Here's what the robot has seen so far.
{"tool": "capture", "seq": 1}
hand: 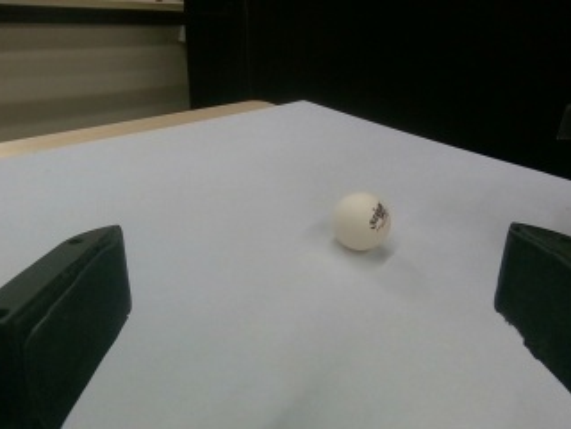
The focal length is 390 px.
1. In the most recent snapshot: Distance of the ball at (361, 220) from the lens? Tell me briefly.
Maybe 24.9 cm.
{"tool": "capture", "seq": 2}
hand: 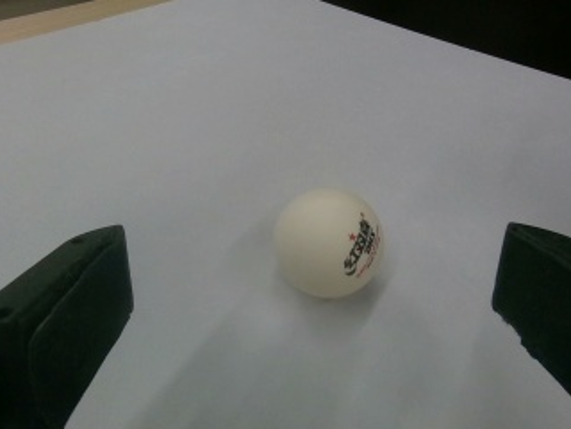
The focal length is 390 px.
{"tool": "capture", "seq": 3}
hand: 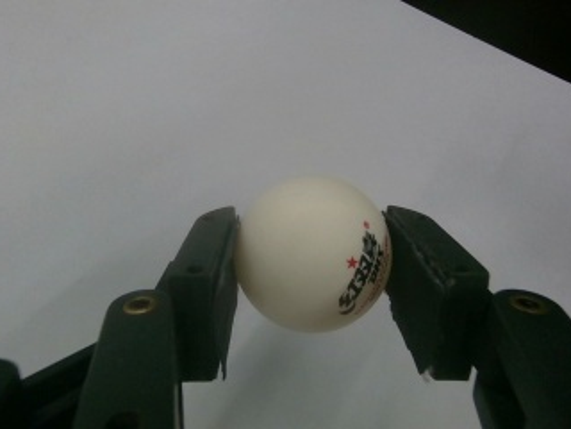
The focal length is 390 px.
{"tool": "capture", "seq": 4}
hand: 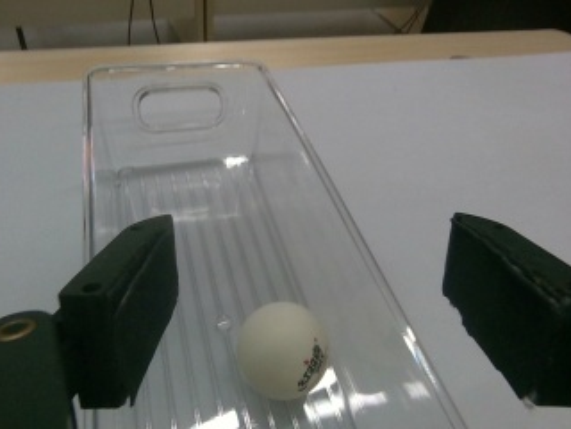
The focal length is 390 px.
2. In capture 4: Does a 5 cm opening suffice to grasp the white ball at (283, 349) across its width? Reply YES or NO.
YES.
